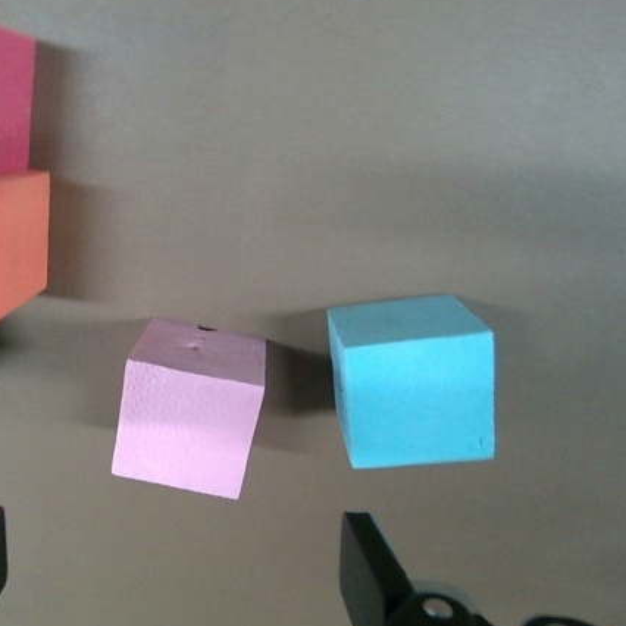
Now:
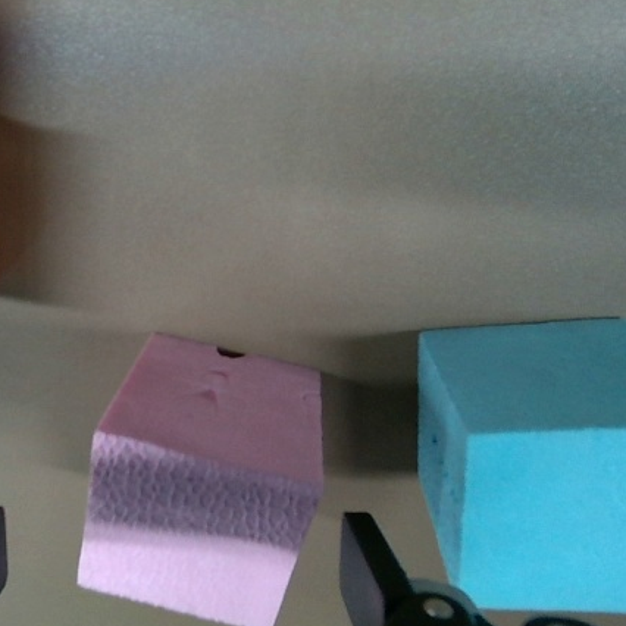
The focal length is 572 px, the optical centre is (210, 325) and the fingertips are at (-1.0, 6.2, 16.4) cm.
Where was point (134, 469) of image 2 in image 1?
[150, 383]
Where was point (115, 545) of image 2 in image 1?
[137, 440]
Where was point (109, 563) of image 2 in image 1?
[133, 454]
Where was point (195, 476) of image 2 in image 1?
[188, 385]
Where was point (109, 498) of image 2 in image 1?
[134, 405]
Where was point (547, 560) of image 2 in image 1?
[399, 429]
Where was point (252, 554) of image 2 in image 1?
[224, 439]
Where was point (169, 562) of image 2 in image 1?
[172, 450]
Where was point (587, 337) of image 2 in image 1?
[424, 303]
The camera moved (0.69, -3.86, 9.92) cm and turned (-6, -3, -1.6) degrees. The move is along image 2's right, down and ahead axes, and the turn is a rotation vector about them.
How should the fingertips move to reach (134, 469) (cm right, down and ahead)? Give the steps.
Same point in image 1: (150, 383)
Lens distortion: small
Corrected for the turn = (150, 383) rotated by (6, 3, 1.6) degrees = (180, 322)
Disparity in y = 322 - 469 = -147 px
Pixels from centre = 322 - 325 = -3 px
Depth = (focal length * move down - pixels from centre * move ahead) / disparity = (572 * (-3.86) - (-3) * 9.92) / (-147) = (-2207.92 - (-29.76)) / (-147) = -2178.16 / (-147) = 14.8 cm
Right of the camera = (x - centre x) * depth / focal length = (134 - 210) * 14.8 / 572 = -2.0 cm
Down from the camera = (y - centre y) * depth / focal length = (469 - 325) * 14.8 / 572 = 3.7 cm
From the fingertips = (right, down, depth) - fingertips = (-2.0, 3.7, 14.8) - (-1.0, 6.2, 16.4) = (-1.0, -2.5, -1.6) cm
Between the fingers? no
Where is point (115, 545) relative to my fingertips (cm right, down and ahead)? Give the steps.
Same point in image 1: (137, 440)
Lens distortion: small
Corrected for the turn = (137, 440) rotated by (6, 3, 1.6) degrees = (166, 377)
Disparity in y = 377 - 545 = -168 px
Pixels from centre = 377 - 325 = 52 px
Depth = (focal length * move down - pixels from centre * move ahead) / disparity = (572 * (-3.86) - 52 * 9.92) / (-168) = (-2207.92 - 515.84) / (-168) = -2723.76 / (-168) = 16.2 cm
Right of the camera = (x - centre x) * depth / focal length = (115 - 210) * 16.2 / 572 = -2.7 cm
Down from the camera = (y - centre y) * depth / focal length = (545 - 325) * 16.2 / 572 = 6.2 cm
From the fingertips = (right, down, depth) - fingertips = (-2.7, 6.2, 16.2) - (-1.0, 6.2, 16.4) = (-1.7, 0.0, -0.2) cm
Between the fingers? yes
